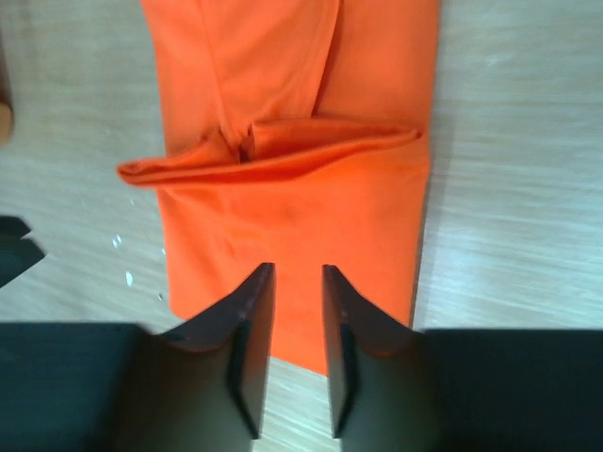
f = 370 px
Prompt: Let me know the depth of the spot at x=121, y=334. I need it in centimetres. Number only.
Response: 3.5

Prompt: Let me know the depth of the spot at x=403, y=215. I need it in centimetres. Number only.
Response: 22.6

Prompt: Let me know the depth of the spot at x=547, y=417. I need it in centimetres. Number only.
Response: 3.0

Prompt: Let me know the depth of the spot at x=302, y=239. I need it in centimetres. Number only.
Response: 26.0

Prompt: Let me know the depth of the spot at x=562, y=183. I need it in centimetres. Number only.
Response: 20.1

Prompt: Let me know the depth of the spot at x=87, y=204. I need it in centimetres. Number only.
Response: 40.1

